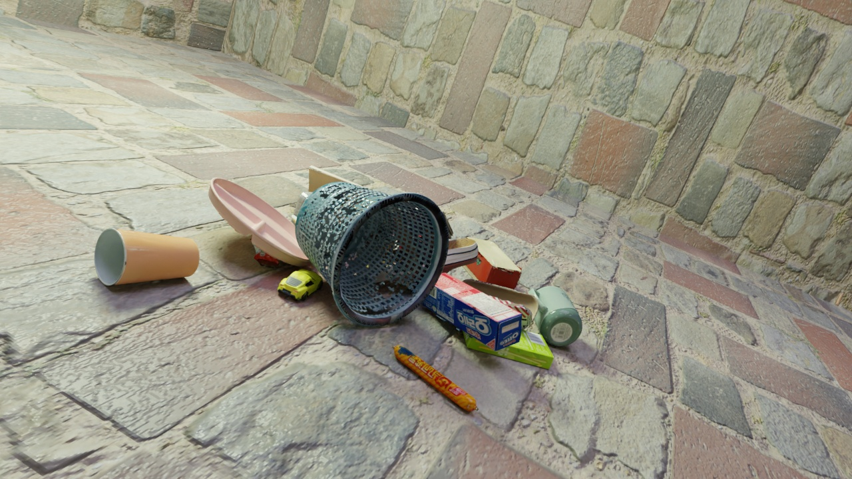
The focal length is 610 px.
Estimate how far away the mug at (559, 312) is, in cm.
118.0
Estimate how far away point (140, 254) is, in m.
0.829
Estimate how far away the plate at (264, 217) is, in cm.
109.3
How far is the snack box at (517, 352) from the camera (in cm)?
107.4
